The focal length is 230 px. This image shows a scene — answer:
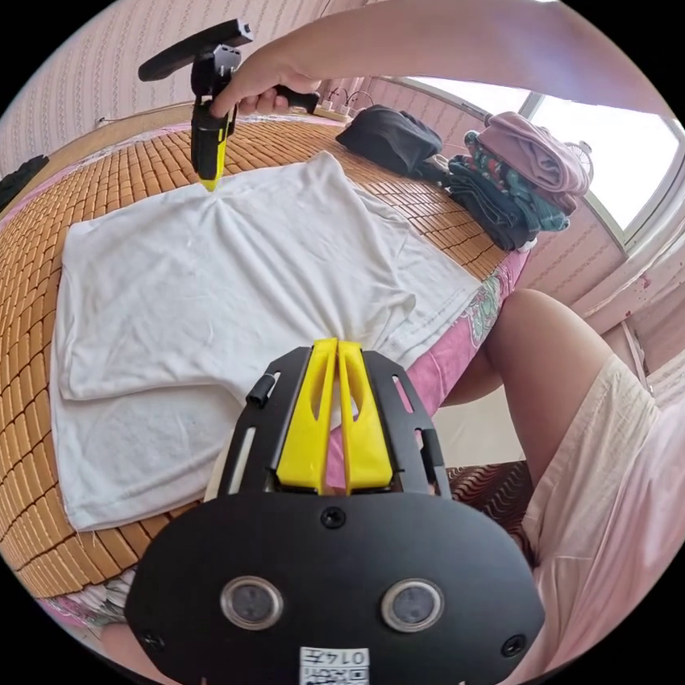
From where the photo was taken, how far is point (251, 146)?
40.2cm

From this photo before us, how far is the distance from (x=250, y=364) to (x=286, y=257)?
12.9 centimetres

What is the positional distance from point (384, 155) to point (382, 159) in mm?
14

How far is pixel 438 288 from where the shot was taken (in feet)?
0.954

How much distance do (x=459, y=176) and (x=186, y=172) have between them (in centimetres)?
70.5

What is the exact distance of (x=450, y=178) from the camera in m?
0.547

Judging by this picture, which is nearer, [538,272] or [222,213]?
[222,213]

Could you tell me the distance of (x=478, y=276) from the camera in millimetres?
354

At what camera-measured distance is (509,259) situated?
475 mm

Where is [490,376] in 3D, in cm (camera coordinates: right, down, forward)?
(33.3, 7.8, 44.5)

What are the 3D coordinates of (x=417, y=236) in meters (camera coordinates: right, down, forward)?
(0.124, -0.175, 0.341)

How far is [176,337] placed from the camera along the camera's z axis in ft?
0.525

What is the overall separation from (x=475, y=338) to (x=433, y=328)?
106 mm

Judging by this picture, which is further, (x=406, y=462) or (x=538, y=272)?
(x=538, y=272)

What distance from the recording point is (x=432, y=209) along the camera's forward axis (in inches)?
17.61

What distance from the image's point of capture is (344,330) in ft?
0.699

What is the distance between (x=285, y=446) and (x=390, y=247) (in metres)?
0.299

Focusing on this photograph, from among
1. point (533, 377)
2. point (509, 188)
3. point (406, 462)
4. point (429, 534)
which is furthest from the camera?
point (509, 188)

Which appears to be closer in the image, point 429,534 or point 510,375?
point 429,534

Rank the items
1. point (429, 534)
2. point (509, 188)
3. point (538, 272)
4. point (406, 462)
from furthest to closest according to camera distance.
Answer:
point (538, 272), point (509, 188), point (406, 462), point (429, 534)

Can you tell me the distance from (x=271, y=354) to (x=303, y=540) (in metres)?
0.152

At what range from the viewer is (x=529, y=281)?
1.329 metres

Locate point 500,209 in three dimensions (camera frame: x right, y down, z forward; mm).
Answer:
(422, -353, 458)
